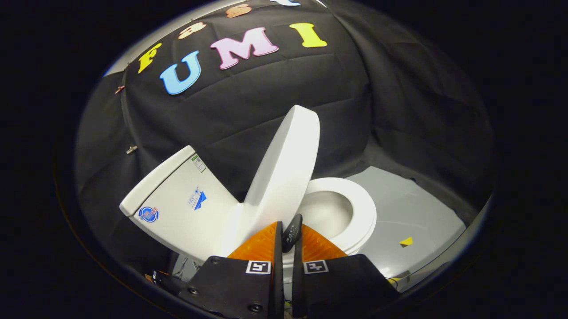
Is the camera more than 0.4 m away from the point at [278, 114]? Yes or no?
Yes.
